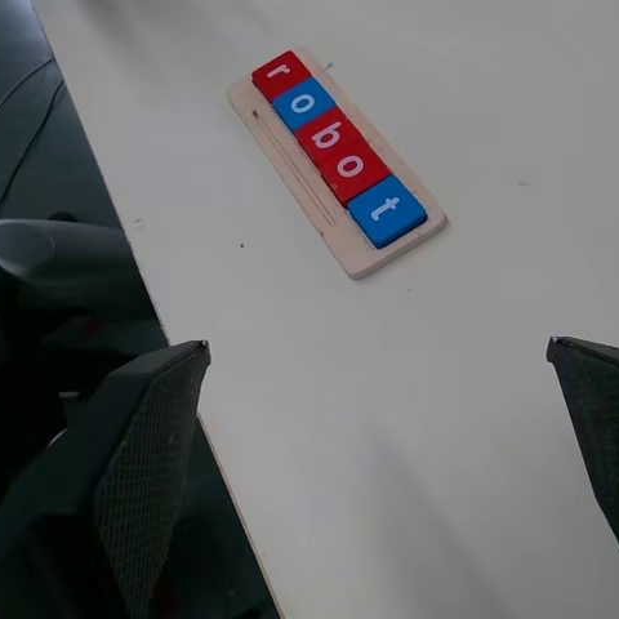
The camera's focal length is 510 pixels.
<question>How much is the width of the red block located at (285,71)?</question>
<answer>Approx. 3.3 centimeters</answer>
